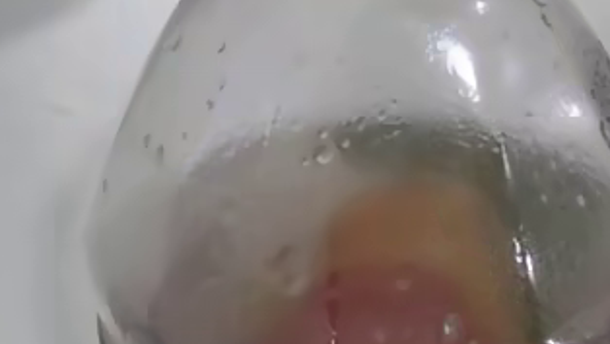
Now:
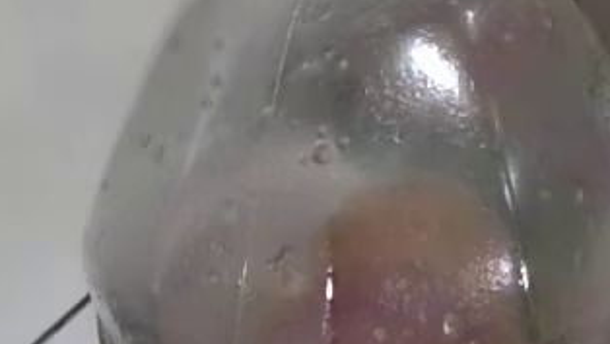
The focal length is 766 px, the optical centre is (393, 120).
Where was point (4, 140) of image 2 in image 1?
out of view
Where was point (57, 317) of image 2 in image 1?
out of view
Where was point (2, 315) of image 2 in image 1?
out of view
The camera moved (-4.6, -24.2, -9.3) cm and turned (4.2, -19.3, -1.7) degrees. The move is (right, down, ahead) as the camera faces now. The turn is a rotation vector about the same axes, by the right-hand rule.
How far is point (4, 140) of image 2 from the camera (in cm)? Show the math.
In image 1: out of view, so can't triangulate
Estimated depth ≈ 46.3 cm
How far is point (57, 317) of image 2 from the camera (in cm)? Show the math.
In image 1: out of view, so can't triangulate
Estimated depth ≈ 45.4 cm
